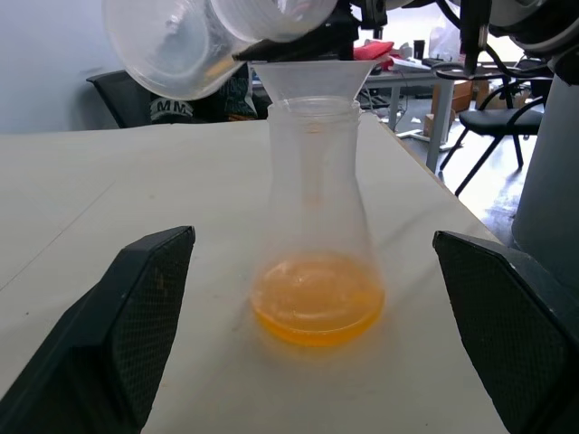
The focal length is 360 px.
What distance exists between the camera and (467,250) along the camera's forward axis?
0.276 ft

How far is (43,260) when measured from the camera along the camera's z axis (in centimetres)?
31.8

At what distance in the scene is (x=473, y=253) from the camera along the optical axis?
8.1 centimetres

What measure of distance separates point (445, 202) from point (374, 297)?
0.655 feet

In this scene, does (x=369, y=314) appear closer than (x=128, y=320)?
No

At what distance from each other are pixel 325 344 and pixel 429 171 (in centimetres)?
32.7

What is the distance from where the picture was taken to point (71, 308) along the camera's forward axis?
0.202 ft

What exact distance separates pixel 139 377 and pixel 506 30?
1.118ft

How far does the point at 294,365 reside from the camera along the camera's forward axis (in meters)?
0.203

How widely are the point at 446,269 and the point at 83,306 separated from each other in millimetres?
86

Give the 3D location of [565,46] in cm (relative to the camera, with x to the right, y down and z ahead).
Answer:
(21.5, -13.4, 27.0)

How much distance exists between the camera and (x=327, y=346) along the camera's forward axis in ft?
0.697

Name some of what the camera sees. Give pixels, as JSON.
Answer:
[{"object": "bottle", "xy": [316, 226]}, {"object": "orange liquid", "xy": [316, 303]}, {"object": "small clear funnel", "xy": [314, 79]}]

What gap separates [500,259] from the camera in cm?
7.4

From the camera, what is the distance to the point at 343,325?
216 millimetres

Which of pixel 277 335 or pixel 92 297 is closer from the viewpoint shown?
pixel 92 297

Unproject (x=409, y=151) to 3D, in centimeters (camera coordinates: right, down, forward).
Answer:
(18.1, -10.2, 53.0)

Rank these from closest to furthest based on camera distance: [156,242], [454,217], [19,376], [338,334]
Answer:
[19,376] → [156,242] → [338,334] → [454,217]
